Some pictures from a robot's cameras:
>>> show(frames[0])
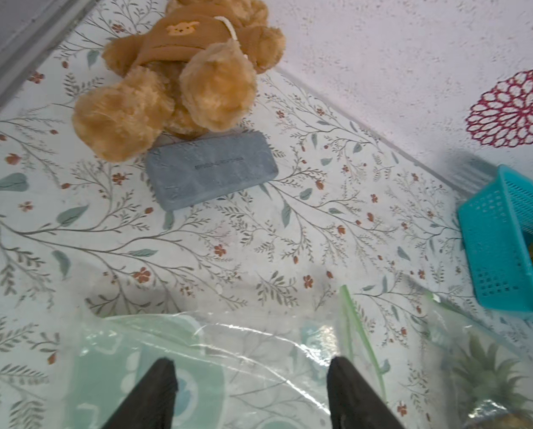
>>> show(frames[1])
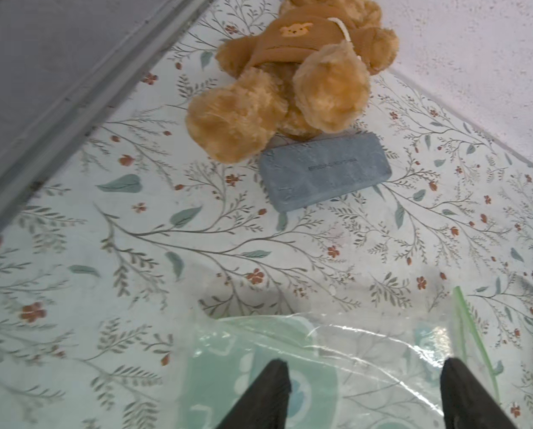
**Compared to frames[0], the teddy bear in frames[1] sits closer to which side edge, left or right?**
right

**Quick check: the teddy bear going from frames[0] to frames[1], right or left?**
right

